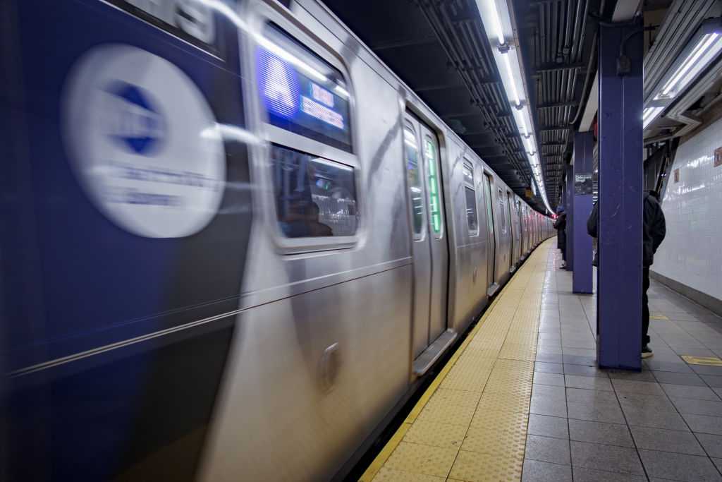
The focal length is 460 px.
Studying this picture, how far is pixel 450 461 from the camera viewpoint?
8.38ft

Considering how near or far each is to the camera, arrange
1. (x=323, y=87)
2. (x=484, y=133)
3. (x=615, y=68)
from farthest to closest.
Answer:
1. (x=484, y=133)
2. (x=615, y=68)
3. (x=323, y=87)

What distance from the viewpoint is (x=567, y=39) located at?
16.5ft

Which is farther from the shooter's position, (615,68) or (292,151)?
(615,68)

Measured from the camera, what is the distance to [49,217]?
3.17ft

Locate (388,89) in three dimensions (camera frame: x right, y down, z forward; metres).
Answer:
(0.19, -1.03, 3.15)

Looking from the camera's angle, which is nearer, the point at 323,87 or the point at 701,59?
the point at 323,87

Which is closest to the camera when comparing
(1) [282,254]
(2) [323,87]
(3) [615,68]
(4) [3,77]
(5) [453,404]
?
(4) [3,77]

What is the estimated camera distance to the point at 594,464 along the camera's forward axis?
2594 millimetres

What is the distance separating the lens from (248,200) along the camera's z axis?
62.0 inches

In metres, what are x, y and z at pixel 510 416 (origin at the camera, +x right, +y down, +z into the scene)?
(1.02, 1.20, 3.16)

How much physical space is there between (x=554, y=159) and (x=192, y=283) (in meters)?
15.8

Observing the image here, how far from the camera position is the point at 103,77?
1.11 metres

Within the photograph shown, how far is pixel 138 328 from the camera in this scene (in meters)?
1.14

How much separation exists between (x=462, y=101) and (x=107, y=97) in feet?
29.0

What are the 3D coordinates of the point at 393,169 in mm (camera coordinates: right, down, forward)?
(215, -482, 3094)

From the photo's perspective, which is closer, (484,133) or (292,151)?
(292,151)

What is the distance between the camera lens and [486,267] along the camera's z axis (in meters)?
7.14

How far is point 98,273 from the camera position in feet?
3.45

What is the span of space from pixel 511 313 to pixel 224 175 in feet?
19.8

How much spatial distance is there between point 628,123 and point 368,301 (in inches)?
120

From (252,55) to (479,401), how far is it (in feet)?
9.19

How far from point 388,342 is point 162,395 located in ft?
6.03
